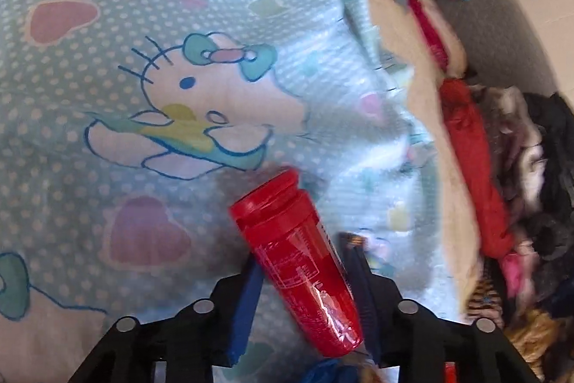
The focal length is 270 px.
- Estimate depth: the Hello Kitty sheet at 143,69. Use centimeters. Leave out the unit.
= 9.0
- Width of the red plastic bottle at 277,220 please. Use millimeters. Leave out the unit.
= 30
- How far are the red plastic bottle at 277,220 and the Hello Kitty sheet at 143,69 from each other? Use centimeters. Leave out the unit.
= 8.7
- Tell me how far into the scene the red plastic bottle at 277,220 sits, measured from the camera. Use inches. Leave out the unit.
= 4.0
